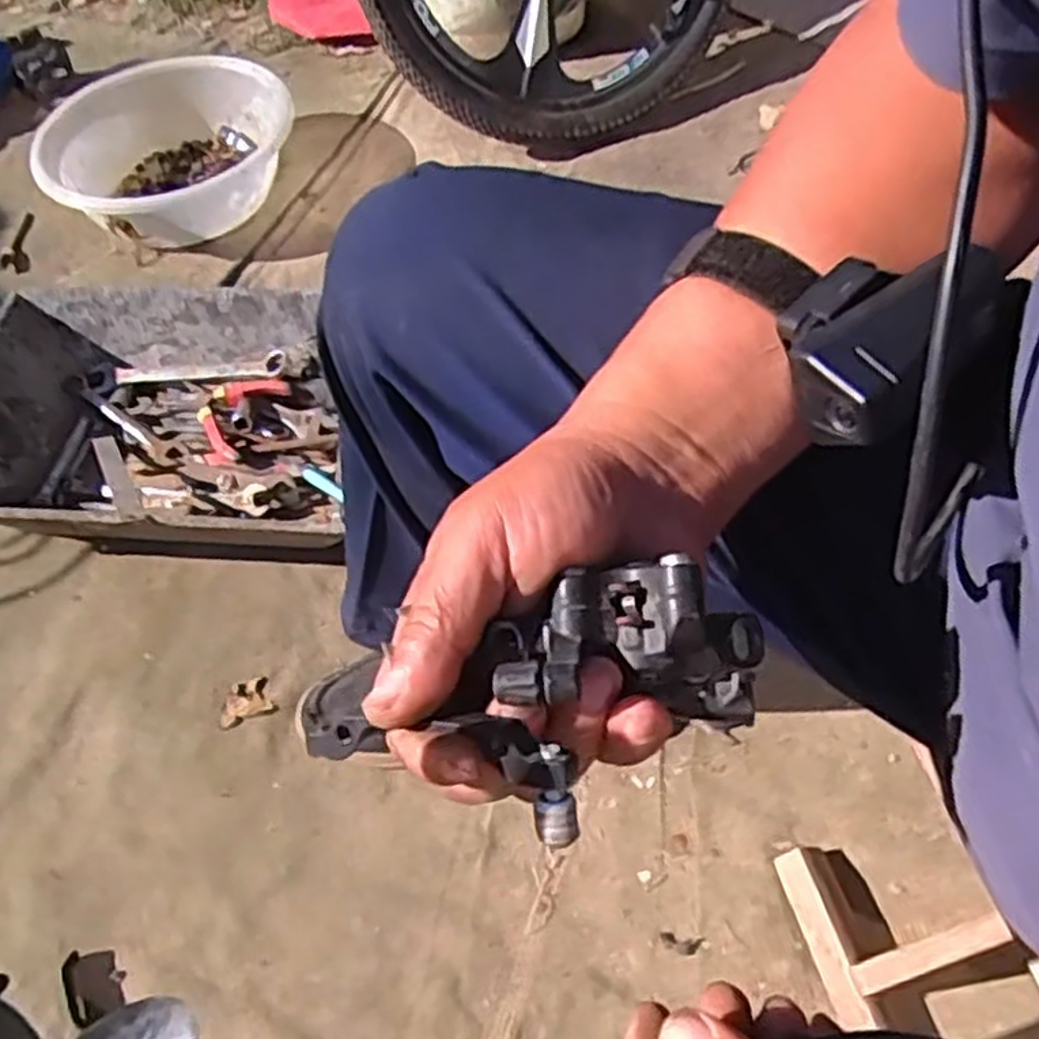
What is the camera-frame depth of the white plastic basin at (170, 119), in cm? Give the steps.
Opposite edges: (28, 152), (282, 152)
True span across the line of sight ≈ 34.0 cm
Span in the image = 282 − 28 = 254 px
Focal length ≈ 920 px
Distance = focal length × true span ÷ span in the image = 920 × 34.0 ÷ 254 = 123.1 cm
